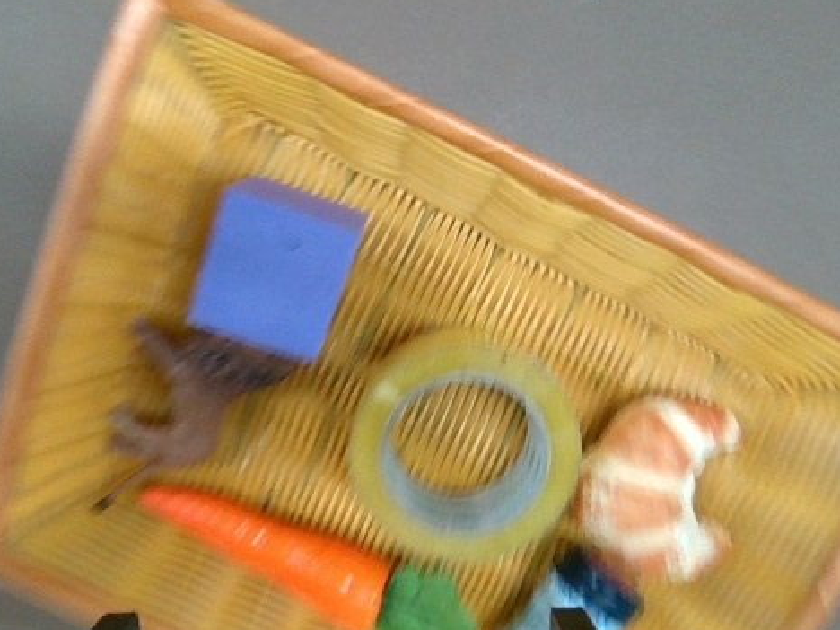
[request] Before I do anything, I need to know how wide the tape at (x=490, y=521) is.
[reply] 110 millimetres
